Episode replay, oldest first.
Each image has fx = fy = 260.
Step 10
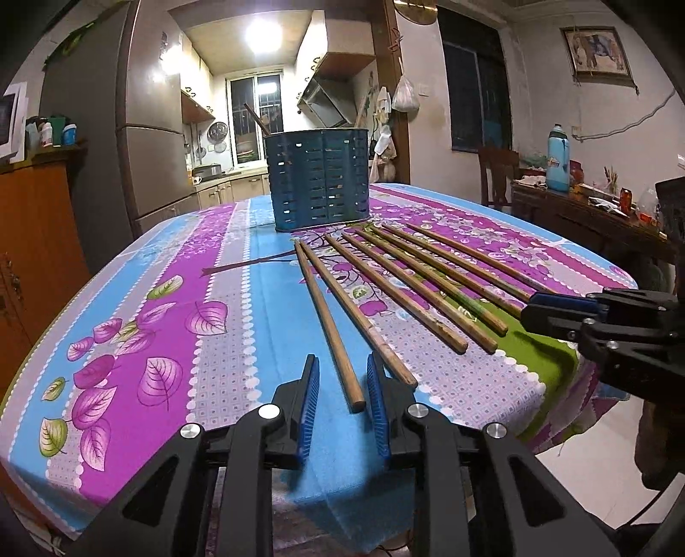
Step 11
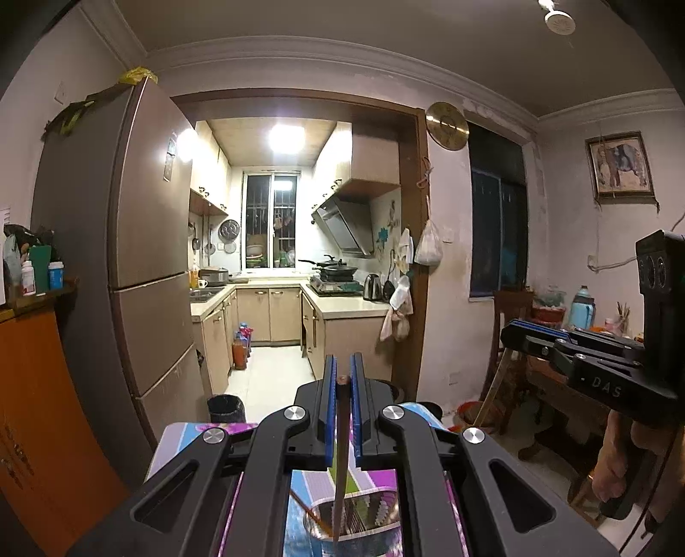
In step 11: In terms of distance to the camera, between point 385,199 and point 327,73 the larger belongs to point 385,199.
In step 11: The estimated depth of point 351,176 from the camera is 1.59m.
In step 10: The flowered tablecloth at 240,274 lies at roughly 0.24m from the camera.
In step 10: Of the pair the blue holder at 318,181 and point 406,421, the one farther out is the blue holder at 318,181.
